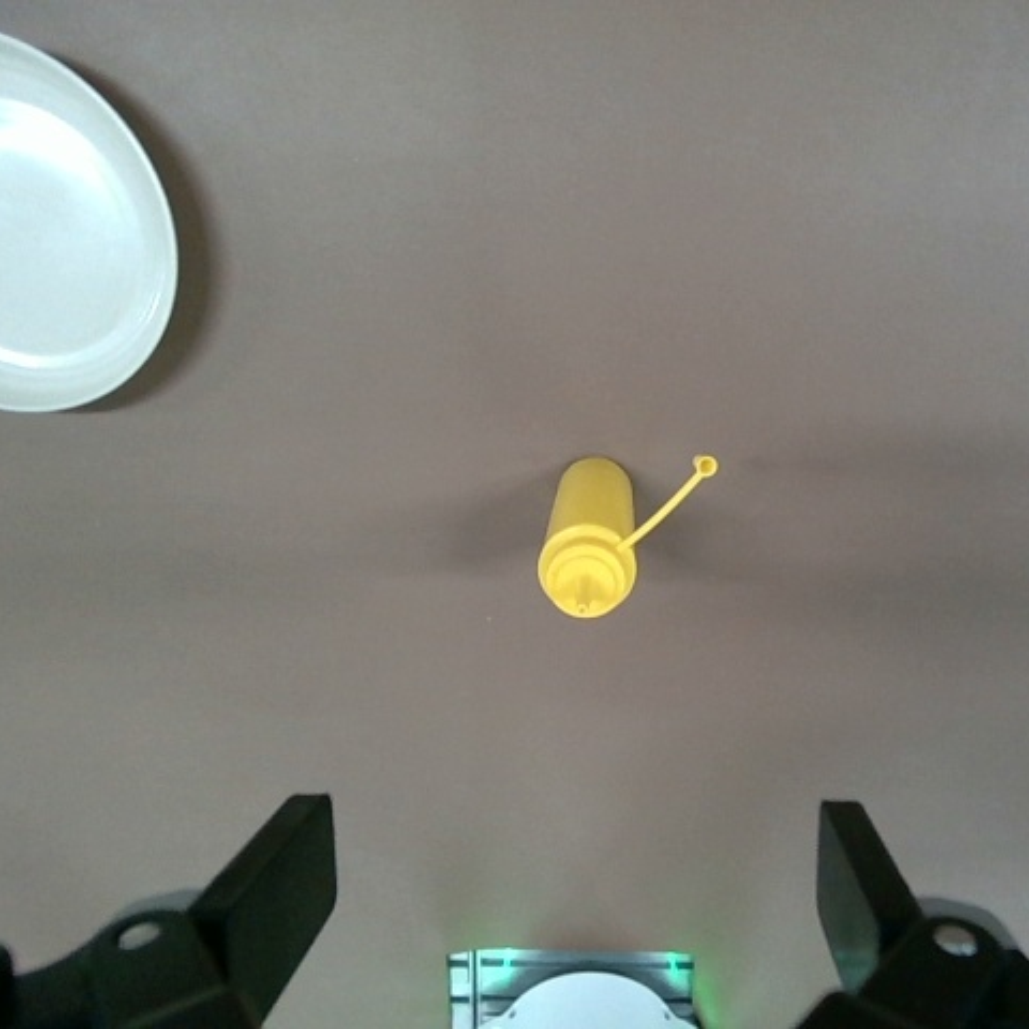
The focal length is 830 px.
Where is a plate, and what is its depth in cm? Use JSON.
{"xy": [63, 266], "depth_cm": 47.5}
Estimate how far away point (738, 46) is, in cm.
45.5
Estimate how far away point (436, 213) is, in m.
0.478
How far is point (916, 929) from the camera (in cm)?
10.6
